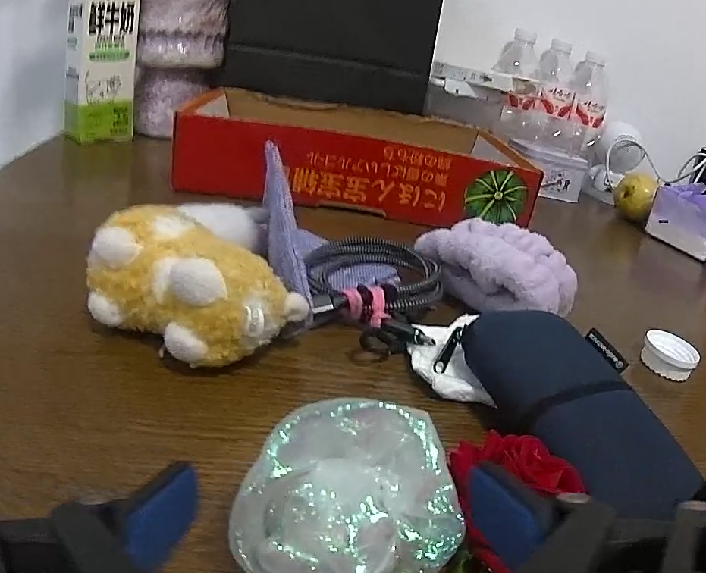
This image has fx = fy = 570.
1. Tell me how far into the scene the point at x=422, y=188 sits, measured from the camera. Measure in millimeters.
483 mm
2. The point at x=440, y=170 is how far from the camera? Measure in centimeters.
47.7 cm
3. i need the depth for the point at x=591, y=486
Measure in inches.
7.3 in
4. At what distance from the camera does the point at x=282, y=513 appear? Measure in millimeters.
127 mm
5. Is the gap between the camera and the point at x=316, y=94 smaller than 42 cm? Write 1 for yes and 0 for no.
0
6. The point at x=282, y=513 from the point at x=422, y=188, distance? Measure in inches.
15.4 in
